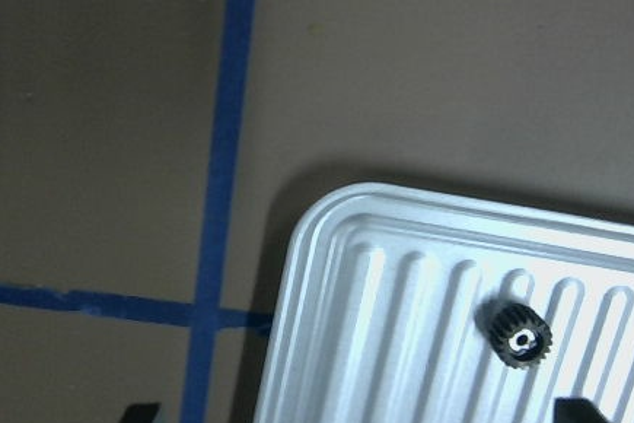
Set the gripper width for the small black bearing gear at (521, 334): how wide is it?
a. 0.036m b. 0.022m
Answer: b.
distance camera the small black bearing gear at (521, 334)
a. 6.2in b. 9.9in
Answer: b.
